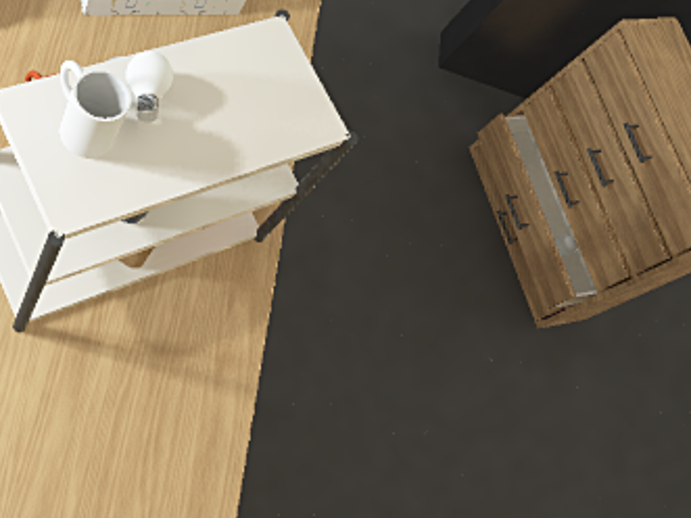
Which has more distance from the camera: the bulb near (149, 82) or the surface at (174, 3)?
The surface at (174, 3)
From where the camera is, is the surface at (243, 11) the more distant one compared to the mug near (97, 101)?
Yes
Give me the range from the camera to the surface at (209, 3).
160.5 centimeters
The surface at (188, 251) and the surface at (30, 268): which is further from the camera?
The surface at (188, 251)
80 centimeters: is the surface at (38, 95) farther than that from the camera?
Yes
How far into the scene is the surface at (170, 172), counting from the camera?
109.5 centimeters
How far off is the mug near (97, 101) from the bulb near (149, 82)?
6.7 centimeters
